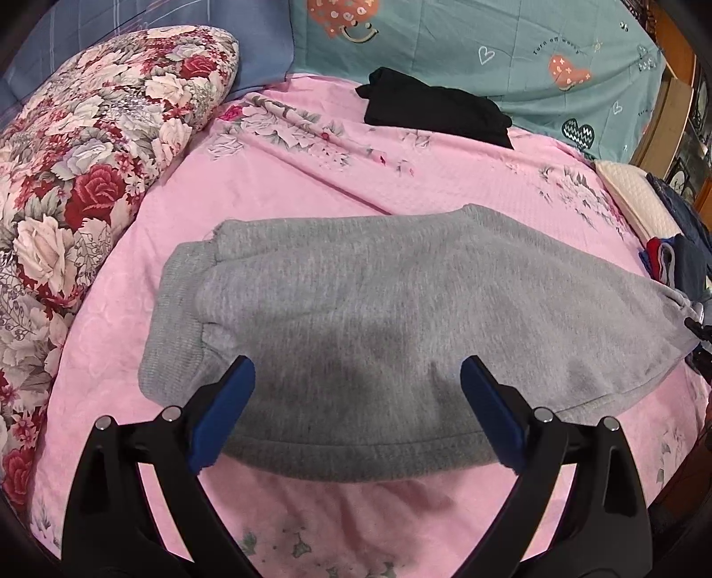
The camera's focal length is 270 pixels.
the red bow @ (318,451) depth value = Not found.
the folded black garment @ (436,111) distance from viewpoint = 14.7 inches.
pink floral bed sheet (x, y) = (311,187)
grey sweatpants position in the image = (356,320)
